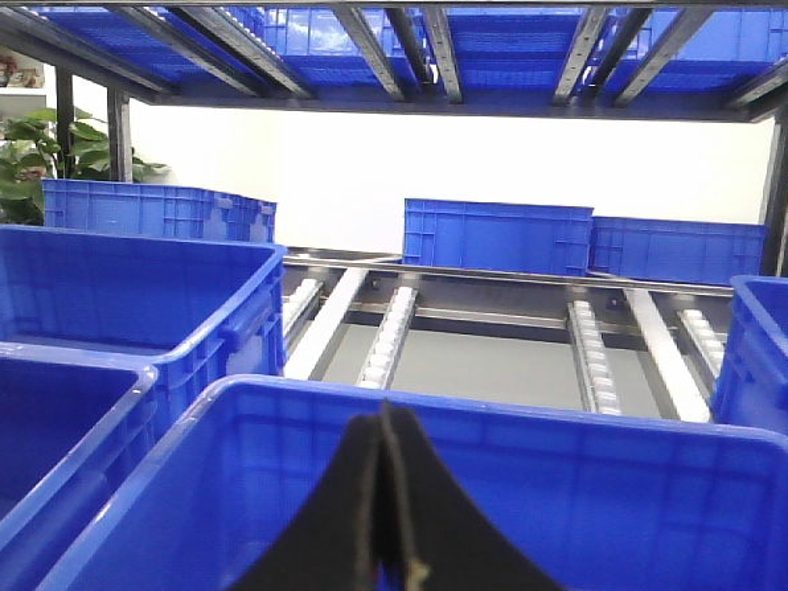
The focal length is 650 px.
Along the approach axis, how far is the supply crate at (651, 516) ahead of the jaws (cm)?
It's 29.8 centimeters.
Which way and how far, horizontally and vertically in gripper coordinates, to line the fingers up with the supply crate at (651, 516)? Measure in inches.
Go 8.0 inches right and 10.3 inches down.
